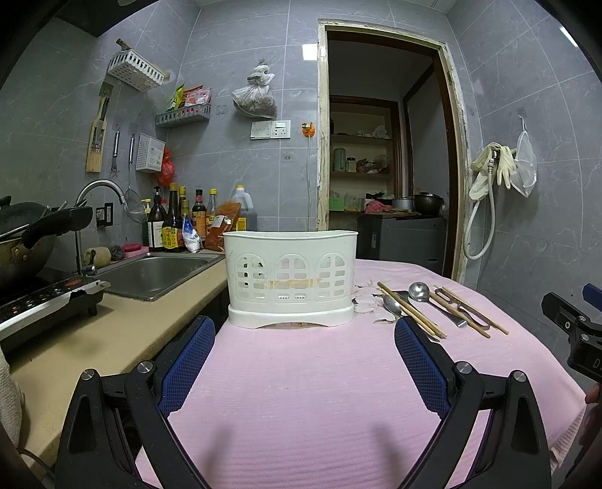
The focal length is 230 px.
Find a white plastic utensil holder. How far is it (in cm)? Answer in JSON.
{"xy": [291, 277], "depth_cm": 29.3}
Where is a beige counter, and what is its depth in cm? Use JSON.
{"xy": [112, 331], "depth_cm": 22.7}
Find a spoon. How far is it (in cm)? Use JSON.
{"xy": [419, 291], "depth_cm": 39.5}
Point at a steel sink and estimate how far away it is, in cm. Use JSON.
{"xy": [157, 274], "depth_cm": 71.6}
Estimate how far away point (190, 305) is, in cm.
35.1
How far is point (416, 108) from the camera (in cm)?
154.6
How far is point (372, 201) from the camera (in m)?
2.002
